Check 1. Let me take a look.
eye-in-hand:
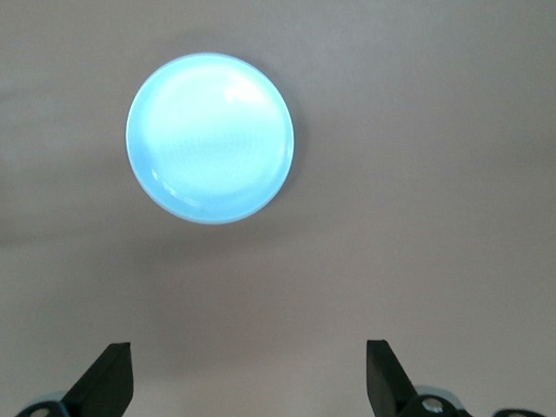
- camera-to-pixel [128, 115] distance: 439 millimeters.
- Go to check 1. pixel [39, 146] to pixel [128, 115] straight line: 113 millimeters.
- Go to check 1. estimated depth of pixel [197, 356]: 535 millimeters.
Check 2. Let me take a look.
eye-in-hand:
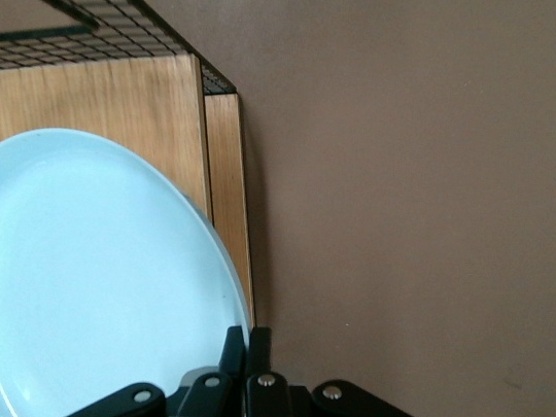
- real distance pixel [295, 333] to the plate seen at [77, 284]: 265 millimeters.
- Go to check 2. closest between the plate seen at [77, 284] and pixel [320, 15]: The plate seen at [77, 284].
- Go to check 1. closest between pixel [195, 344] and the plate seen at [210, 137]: The plate seen at [210, 137].
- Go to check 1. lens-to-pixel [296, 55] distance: 433 millimeters.
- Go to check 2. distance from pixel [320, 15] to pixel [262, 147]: 129 millimeters.
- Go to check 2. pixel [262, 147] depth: 375 millimeters.
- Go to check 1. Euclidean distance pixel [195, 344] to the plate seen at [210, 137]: 275 millimeters.
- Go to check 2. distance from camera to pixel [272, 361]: 409 millimeters.
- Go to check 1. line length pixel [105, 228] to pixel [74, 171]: 76 millimeters.
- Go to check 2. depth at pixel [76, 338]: 182 millimeters.
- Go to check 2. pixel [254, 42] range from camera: 360 millimeters.
